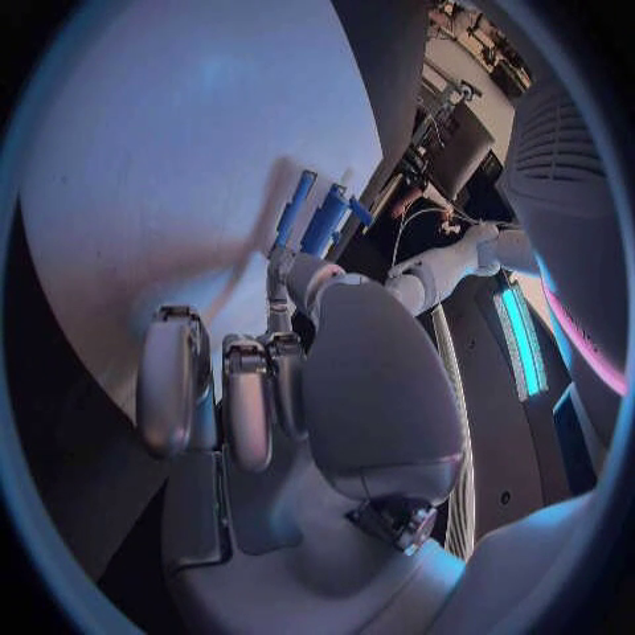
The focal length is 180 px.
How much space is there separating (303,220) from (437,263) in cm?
39.4

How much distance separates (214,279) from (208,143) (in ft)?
0.216

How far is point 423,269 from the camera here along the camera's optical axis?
0.370 m

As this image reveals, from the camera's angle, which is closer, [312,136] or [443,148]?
[312,136]

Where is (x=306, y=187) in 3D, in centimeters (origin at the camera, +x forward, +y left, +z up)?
(9.8, 0.4, 6.3)

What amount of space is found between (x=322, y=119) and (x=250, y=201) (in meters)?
0.060

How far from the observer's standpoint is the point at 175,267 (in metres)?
0.065

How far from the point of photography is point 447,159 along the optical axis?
37.78 inches

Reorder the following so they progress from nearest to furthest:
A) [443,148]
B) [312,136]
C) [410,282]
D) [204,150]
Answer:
[204,150] < [312,136] < [410,282] < [443,148]

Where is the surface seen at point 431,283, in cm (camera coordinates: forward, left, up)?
(36.2, -28.0, 6.2)

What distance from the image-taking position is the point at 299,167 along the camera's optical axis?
0.325 ft

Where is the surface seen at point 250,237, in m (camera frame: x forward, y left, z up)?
(0.106, 0.040, 0.041)

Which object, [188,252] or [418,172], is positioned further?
[418,172]

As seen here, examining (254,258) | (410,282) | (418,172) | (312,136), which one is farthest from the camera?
(418,172)

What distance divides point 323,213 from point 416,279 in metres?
0.326

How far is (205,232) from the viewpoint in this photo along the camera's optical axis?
7.0 cm

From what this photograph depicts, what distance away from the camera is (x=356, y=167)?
0.183 metres

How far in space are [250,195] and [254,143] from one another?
0.023 m

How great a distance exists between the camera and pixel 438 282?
1.191 feet

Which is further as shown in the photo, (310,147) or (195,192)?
(310,147)

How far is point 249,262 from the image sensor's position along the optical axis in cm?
12.4

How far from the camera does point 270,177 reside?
8.5cm
